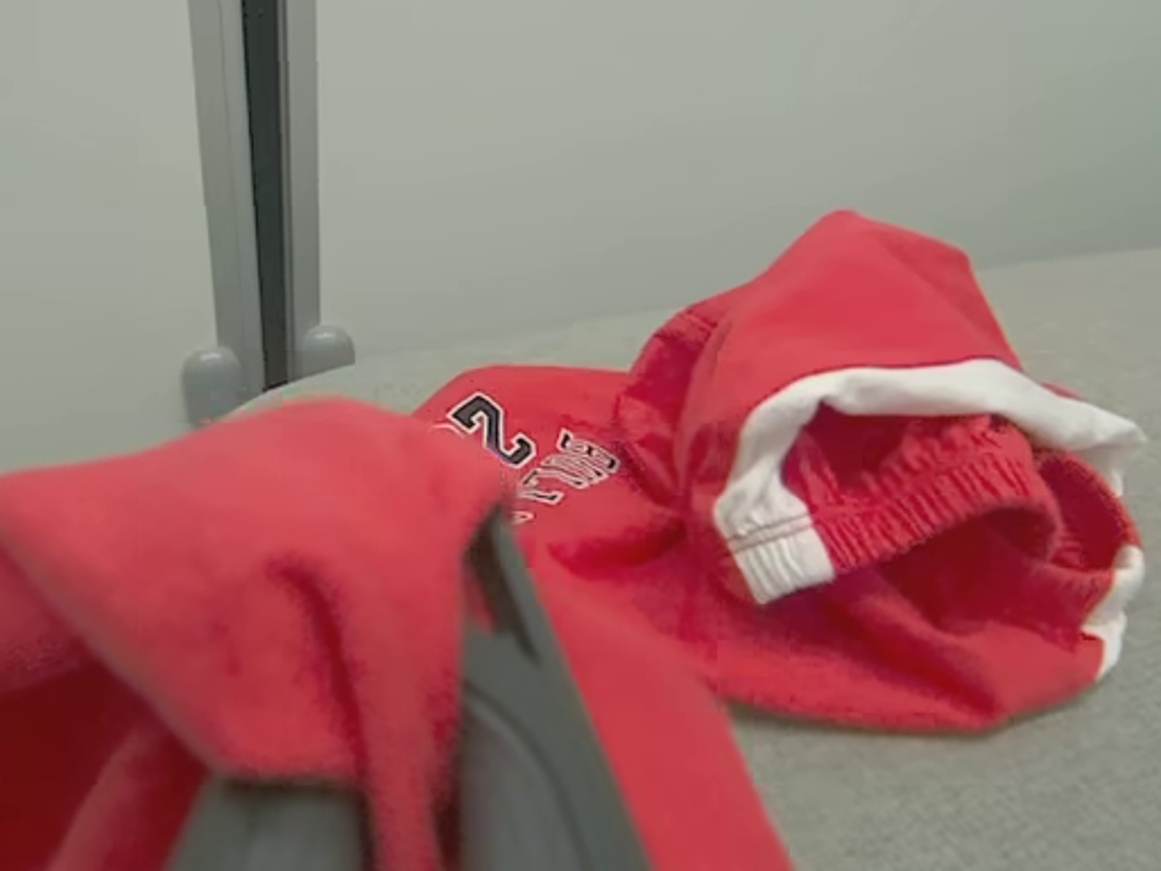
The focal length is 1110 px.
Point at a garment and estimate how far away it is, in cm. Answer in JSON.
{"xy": [824, 489], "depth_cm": 27.0}
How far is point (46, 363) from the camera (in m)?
0.69
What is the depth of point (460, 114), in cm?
71.2
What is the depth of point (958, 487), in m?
0.26
